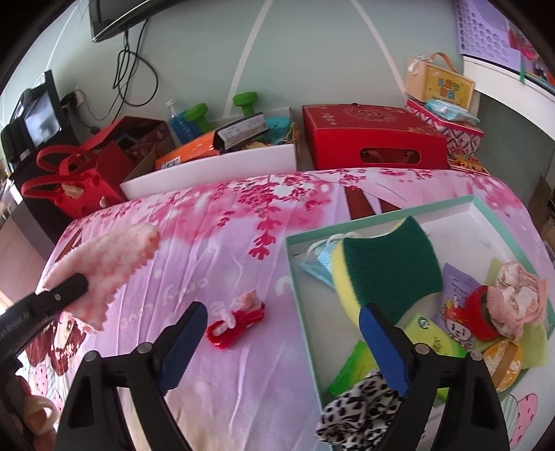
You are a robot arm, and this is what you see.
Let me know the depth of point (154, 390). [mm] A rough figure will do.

46 millimeters

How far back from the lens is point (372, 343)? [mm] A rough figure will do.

88 millimeters

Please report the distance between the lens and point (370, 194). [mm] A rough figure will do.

279 millimeters

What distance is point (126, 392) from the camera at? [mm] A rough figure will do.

136 millimeters

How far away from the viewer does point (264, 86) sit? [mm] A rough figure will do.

492 millimeters

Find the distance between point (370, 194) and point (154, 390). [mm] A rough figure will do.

309 millimeters

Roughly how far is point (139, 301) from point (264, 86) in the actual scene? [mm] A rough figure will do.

608 millimeters

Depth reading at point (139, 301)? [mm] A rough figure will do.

212 millimeters

